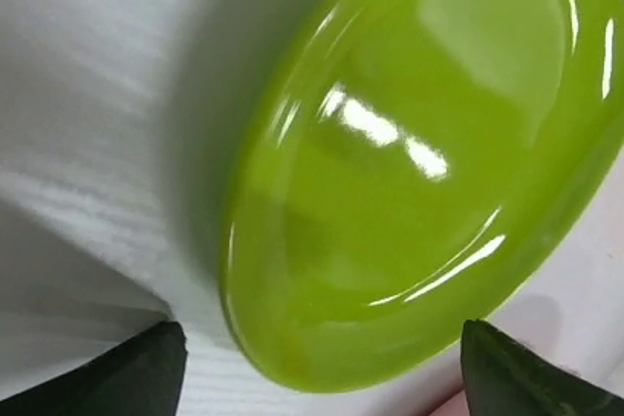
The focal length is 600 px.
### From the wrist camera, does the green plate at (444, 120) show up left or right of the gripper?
right

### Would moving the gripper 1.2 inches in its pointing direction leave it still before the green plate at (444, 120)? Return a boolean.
true

